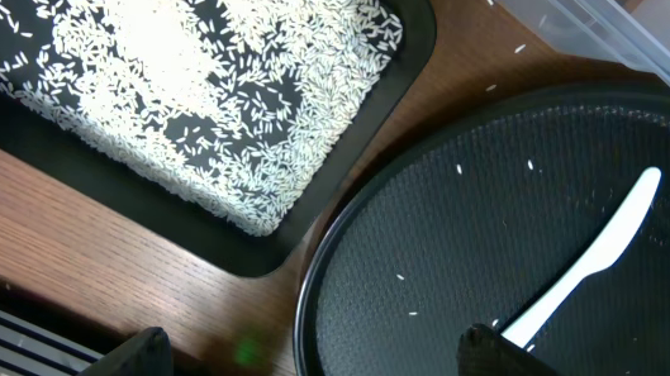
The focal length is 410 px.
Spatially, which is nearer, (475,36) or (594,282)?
(475,36)

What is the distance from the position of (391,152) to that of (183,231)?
141mm

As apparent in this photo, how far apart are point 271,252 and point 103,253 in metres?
0.13

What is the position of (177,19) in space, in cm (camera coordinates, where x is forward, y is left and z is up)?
(23.2, 8.9, 9.6)

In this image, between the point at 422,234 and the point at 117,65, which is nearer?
the point at 117,65

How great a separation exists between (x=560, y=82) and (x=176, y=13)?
0.23 m

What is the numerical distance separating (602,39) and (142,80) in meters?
0.24

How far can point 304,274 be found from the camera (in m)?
0.28

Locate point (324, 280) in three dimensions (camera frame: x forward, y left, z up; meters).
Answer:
(0.292, 0.008, -0.066)

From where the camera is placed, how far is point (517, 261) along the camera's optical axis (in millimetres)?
292

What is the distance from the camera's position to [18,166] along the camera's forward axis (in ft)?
0.87

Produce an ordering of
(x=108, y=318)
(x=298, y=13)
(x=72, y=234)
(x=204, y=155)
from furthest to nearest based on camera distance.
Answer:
(x=108, y=318), (x=72, y=234), (x=204, y=155), (x=298, y=13)

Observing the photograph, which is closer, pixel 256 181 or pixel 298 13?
pixel 298 13

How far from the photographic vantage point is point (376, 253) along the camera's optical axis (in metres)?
0.29

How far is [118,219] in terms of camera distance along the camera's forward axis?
27.9 centimetres

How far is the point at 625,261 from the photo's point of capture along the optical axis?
0.29 metres

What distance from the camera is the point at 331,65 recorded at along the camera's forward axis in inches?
9.55

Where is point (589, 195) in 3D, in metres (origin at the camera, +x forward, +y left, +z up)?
(0.276, -0.166, -0.005)

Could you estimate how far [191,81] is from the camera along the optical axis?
9.59 inches

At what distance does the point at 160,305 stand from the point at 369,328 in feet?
0.52

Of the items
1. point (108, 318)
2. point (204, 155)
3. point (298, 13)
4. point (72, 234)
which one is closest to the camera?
point (298, 13)

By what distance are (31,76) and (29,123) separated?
0.03 meters

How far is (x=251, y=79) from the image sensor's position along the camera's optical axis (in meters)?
0.24
